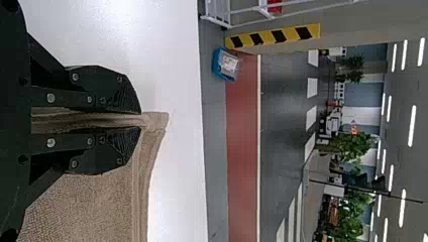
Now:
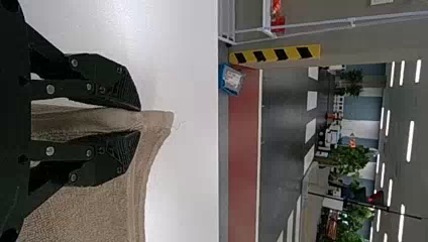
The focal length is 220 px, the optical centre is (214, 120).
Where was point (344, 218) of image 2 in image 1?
[345, 204]
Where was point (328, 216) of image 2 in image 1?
[329, 203]
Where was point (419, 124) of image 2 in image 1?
[420, 109]
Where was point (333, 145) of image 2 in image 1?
[334, 133]
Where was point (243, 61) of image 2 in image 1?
[240, 45]
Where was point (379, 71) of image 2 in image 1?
[379, 55]
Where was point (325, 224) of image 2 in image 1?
[326, 211]
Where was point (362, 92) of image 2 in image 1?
[363, 78]
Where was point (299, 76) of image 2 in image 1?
[298, 62]
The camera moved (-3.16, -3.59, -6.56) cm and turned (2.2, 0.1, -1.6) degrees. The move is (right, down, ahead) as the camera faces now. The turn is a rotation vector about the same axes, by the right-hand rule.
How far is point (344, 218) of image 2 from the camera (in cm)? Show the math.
In image 1: (345, 204)
Lens distortion: small
With the camera's turn undone = (345, 204) rotated by (-2.2, -0.1, 1.6) degrees = (344, 217)
Disparity in y = 217 - 218 = -1 px, too small to triangulate
Depth by eye ≈ 1107.3 cm
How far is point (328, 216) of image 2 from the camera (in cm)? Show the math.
In image 1: (329, 203)
Lens distortion: small
With the camera's turn undone = (329, 203) rotated by (-2.2, -0.1, 1.6) degrees = (328, 216)
Disparity in x = 328 - 328 = 0 px, too small to triangulate
Depth by eye ≈ 1086.2 cm
